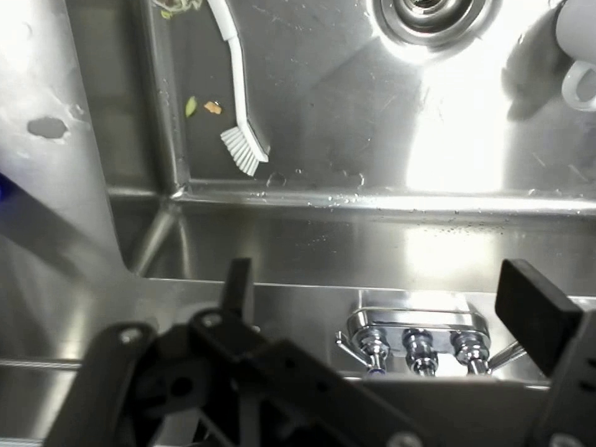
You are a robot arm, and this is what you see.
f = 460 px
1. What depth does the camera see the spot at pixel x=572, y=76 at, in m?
around 0.501m
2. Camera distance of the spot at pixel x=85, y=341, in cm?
around 53.9cm
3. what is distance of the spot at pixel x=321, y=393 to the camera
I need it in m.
around 0.083m
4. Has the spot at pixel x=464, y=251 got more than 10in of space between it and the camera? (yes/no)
yes
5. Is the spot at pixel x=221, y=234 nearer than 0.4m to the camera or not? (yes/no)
no
